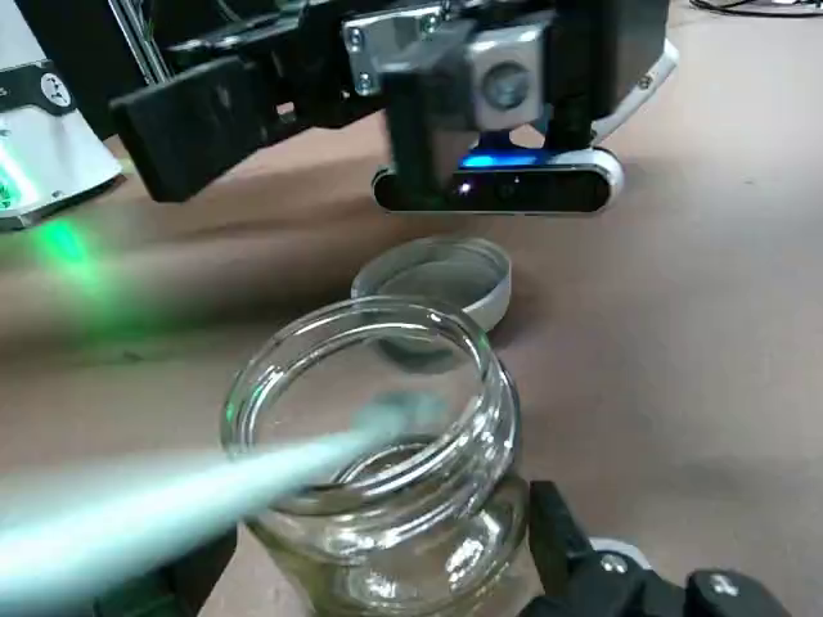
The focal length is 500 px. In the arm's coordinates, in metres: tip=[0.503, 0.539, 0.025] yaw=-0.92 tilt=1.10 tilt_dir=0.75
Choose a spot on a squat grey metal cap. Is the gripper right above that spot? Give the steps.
Squat grey metal cap: at (432, 283)
Going straight down, the gripper lands at: (402, 529)
Offset right in the image ~ 0.017 m
Offset up in the image ~ 0.141 m
Image right, in the arm's axes = (cos(yaw), sin(yaw)) = (cos(-0.92), sin(-0.92)) = (0.606, -0.796)
Image up, in the arm's axes = (-sin(yaw), cos(yaw)) = (0.796, 0.606)
Move = offset right * image right + offset up * image up = 0.017 * (0.606, -0.796) + 0.141 * (0.796, 0.606) = (0.123, 0.072) m
Target = tip + move = (0.503, 0.539) + (0.123, 0.072) = (0.626, 0.611) m
Distance to move = sqrt(0.123**2 + 0.072**2) = 0.143 m
Lined up (within 0.02 m)? 0.143 >= 0.02, so no
